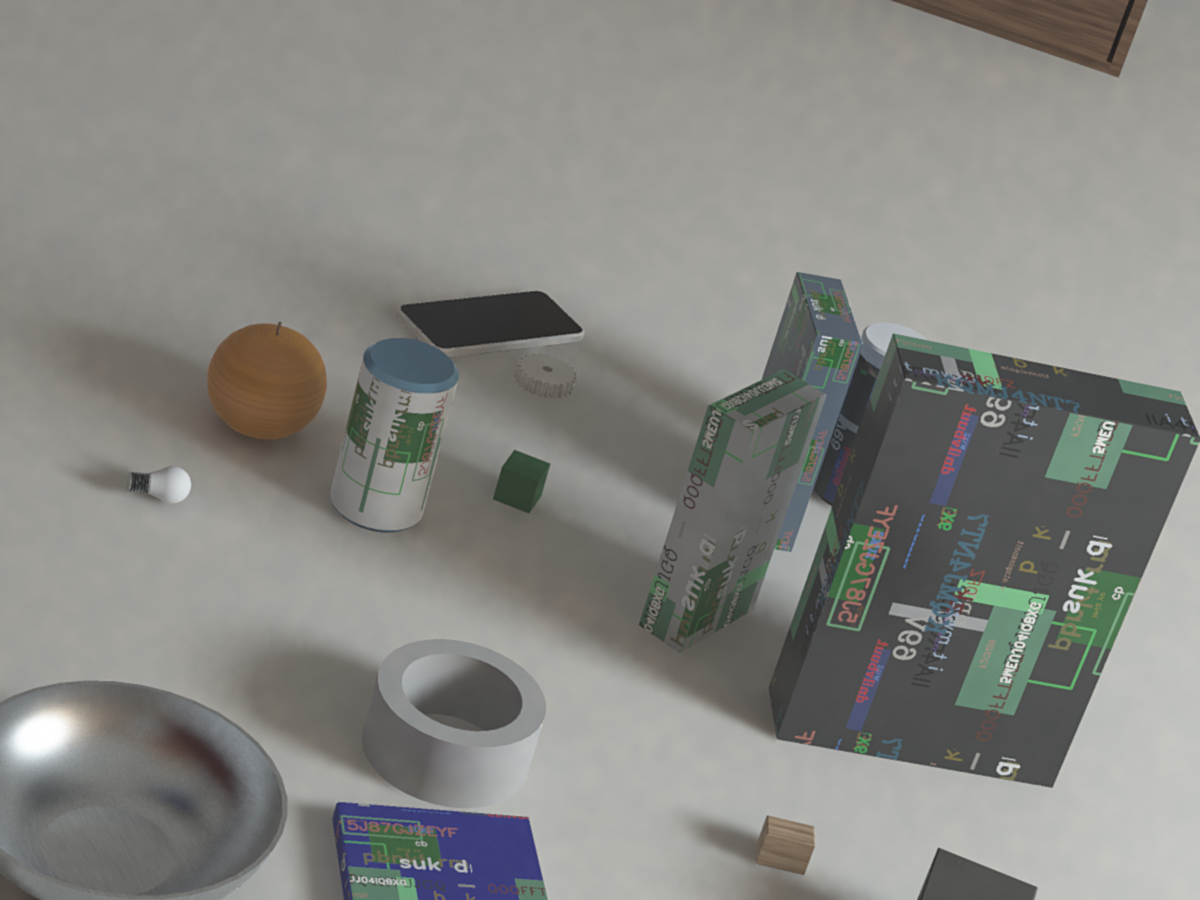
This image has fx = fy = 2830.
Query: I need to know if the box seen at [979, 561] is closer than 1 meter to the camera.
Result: no
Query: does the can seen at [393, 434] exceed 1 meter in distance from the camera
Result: yes
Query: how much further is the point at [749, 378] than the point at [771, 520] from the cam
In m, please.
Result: roughly 0.34 meters
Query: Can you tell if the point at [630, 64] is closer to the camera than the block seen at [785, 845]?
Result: no
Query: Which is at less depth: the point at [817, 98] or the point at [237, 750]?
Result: the point at [237, 750]
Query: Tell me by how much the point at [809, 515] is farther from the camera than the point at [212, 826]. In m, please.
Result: roughly 0.48 meters
